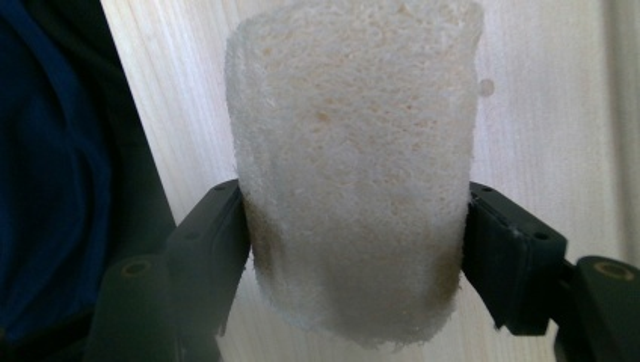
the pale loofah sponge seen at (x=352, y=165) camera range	6.7 centimeters
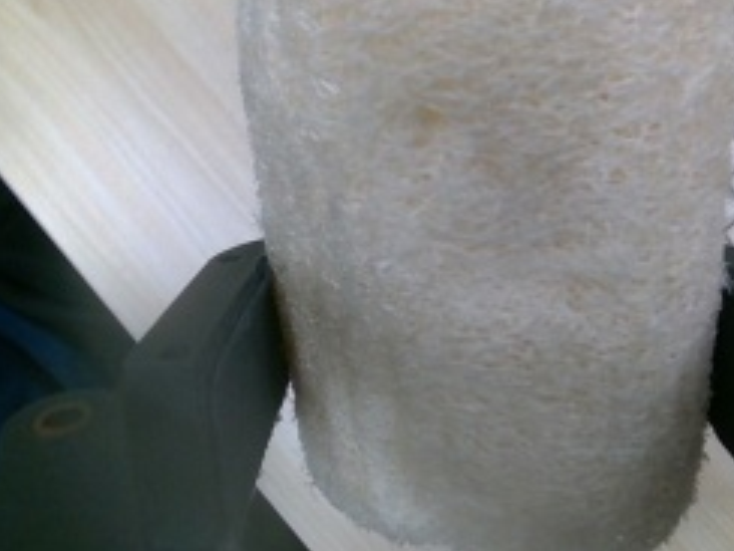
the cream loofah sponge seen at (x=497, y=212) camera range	6.5 centimeters
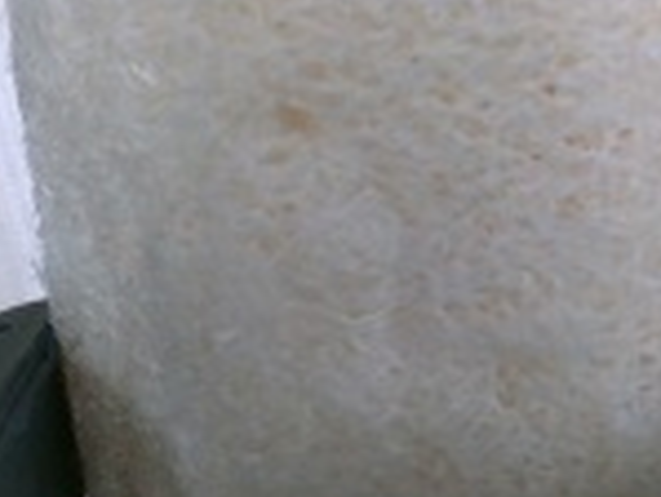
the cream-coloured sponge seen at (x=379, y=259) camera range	6.7 centimeters
